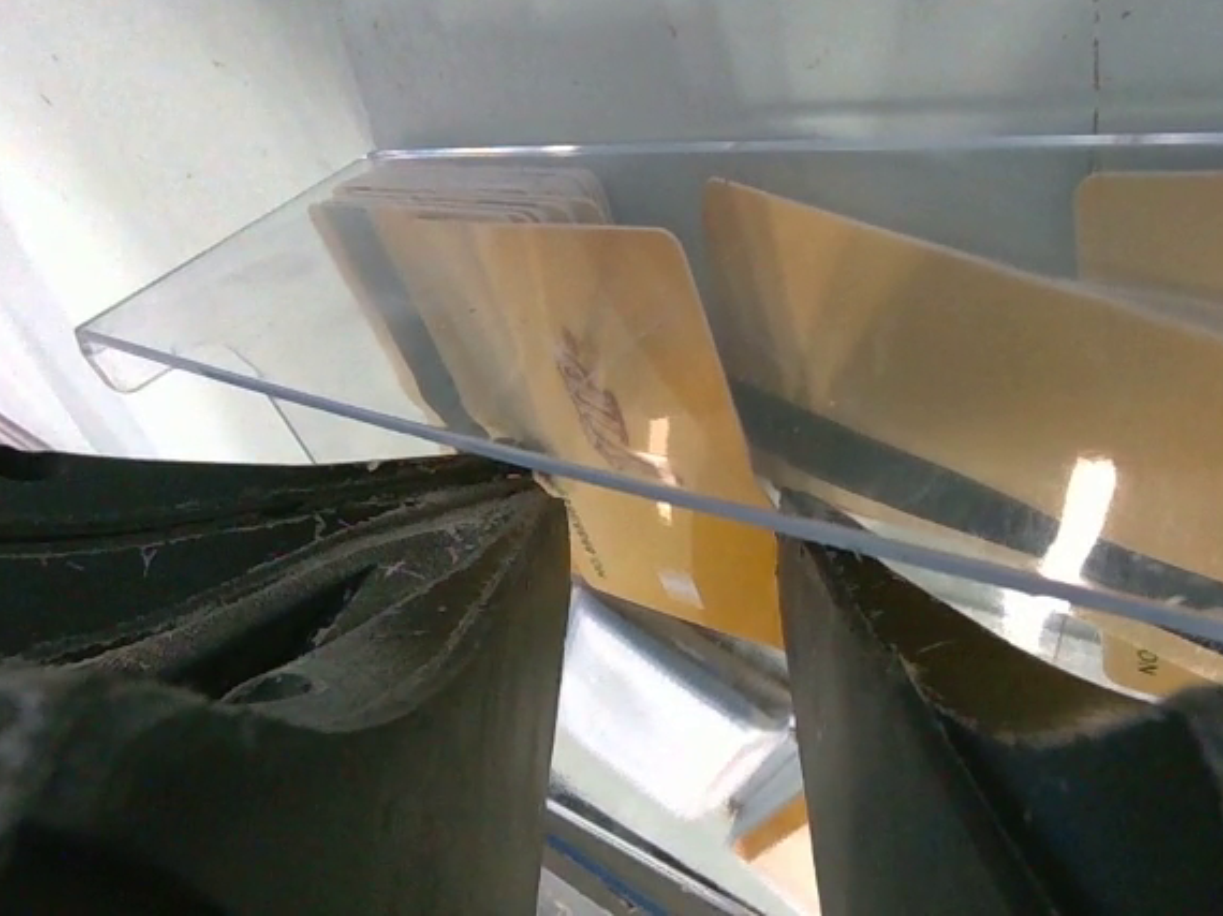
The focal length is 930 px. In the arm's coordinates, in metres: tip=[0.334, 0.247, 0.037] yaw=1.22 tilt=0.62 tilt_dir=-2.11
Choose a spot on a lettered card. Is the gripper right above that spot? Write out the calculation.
Lettered card: at (616, 402)
Where the gripper would land: (740, 434)
Gap right in the image ≈ -0.008 m
Gap up in the image ≈ 0.020 m
Image right, in the arm's axes = (cos(yaw), sin(yaw)) = (cos(1.22), sin(1.22)) = (0.344, 0.939)
Image up, in the arm's axes = (-sin(yaw), cos(yaw)) = (-0.939, 0.344)
Move = gap right × image right + gap up × image up = -0.008 × (0.344, 0.939) + 0.020 × (-0.939, 0.344) = (-0.022, -0.001) m
New position = tip + move = (0.334, 0.247) + (-0.022, -0.001) = (0.312, 0.246) m
Distance to move = √((-0.022)² + (-0.001)²) = 0.022 m
Lined up (within 0.02 m)? 0.022 ≥ 0.02, so no
